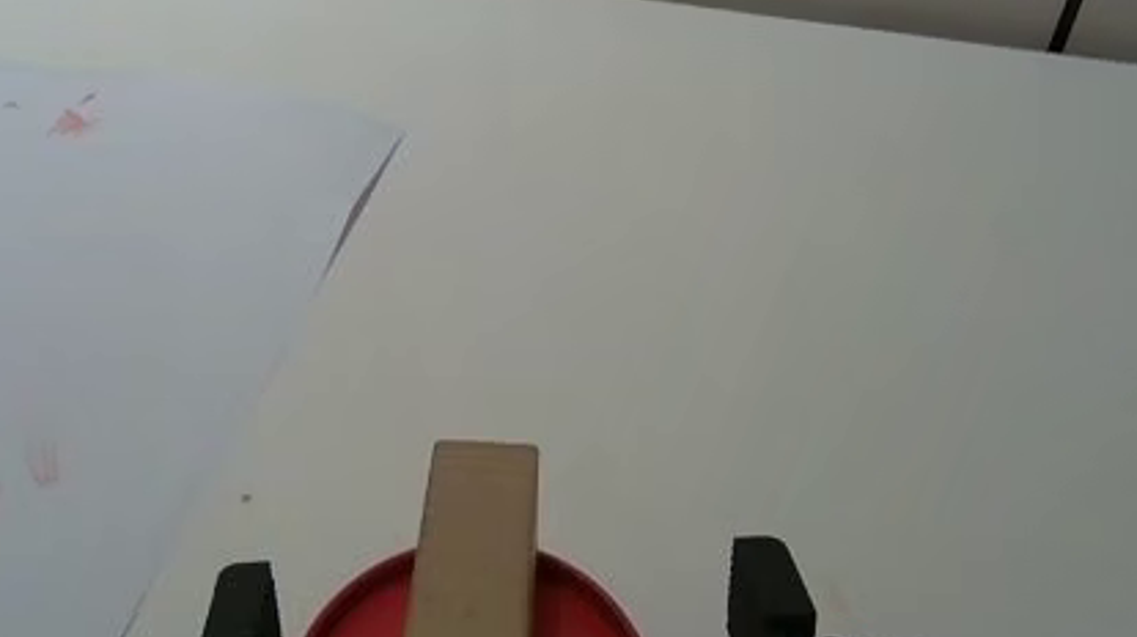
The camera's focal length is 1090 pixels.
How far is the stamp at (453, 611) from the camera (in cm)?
16.0
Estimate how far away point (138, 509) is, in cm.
22.9
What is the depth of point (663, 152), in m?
0.299
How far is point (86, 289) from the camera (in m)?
0.272
